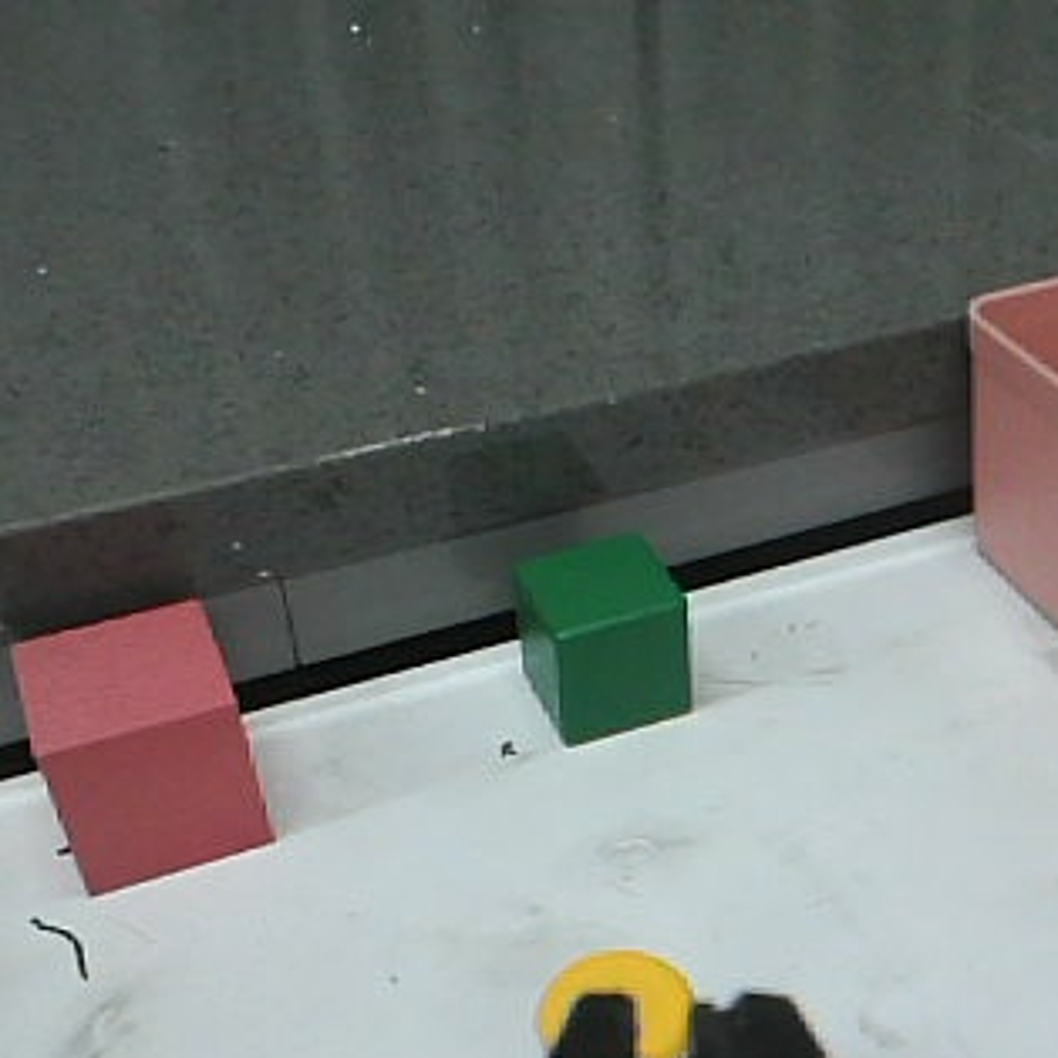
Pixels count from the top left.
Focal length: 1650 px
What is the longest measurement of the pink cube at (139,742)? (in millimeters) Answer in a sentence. Based on the photo, the length of the pink cube at (139,742) is estimated at 83 millimeters.
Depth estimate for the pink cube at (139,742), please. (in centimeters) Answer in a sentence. From the lens, the pink cube at (139,742) is about 49.6 centimeters away.
